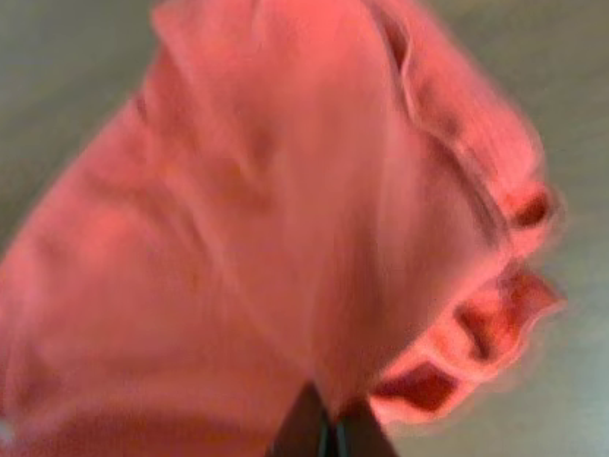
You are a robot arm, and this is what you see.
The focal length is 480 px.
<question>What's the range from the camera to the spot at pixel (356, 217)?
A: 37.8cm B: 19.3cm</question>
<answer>B</answer>
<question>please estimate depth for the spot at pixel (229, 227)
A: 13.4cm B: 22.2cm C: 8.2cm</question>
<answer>B</answer>
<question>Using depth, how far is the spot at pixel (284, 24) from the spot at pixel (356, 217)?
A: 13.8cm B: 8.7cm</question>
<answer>B</answer>
